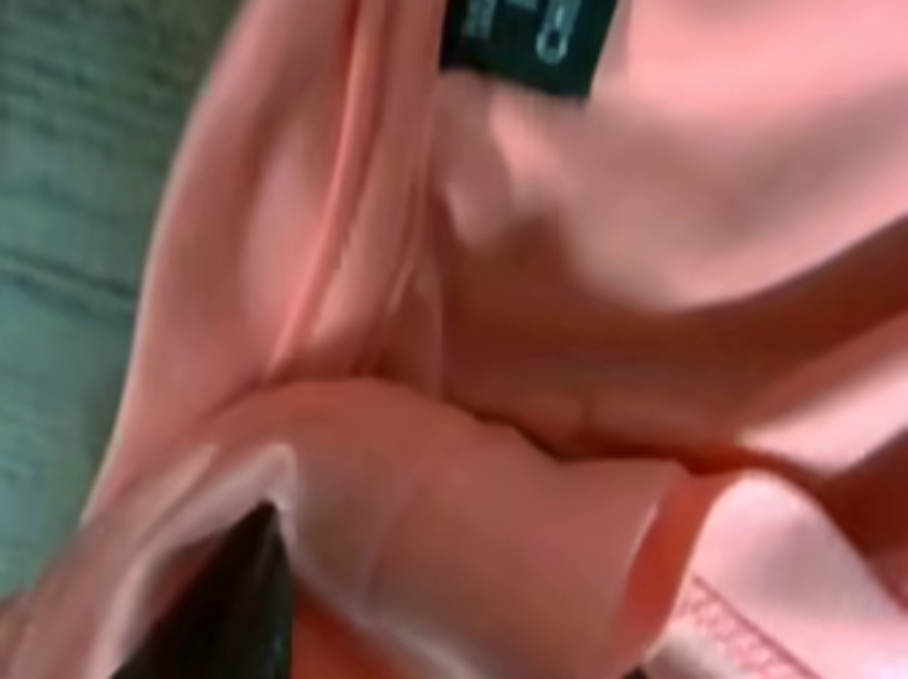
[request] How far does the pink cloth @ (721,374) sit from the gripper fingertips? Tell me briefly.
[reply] About 4.1 centimetres from the pink cloth @ (721,374).
